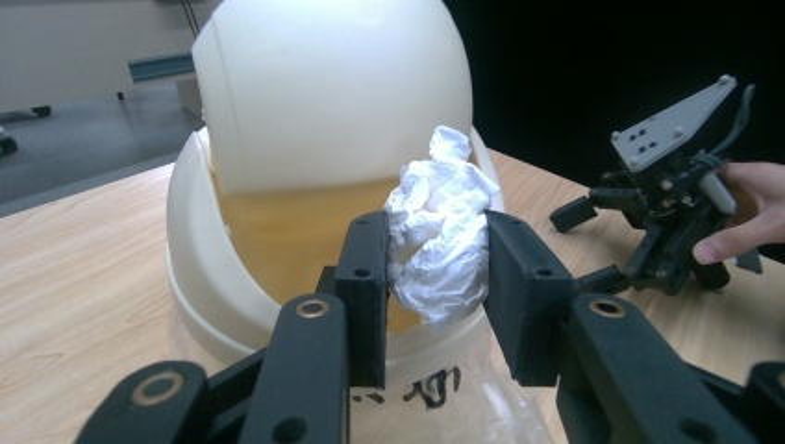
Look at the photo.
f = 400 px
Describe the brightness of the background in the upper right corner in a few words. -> Very dark, almost black
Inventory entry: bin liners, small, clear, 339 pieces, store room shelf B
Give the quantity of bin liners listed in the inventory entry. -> 339 pieces
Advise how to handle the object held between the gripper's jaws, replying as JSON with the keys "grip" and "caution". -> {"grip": "light pinch from both sides", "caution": "it is soft and crumpled, so avoid squeezing hard or tearing it"}
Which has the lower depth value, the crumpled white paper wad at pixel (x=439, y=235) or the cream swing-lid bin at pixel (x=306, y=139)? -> The crumpled white paper wad, it seems.
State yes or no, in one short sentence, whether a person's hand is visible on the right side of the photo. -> Yes, a hand is visible at the right edge.
